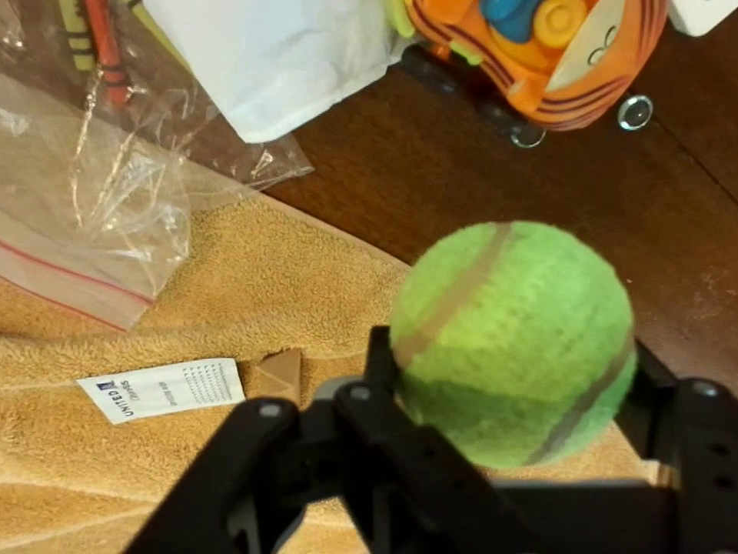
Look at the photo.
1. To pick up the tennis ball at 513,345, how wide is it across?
5.7 centimeters
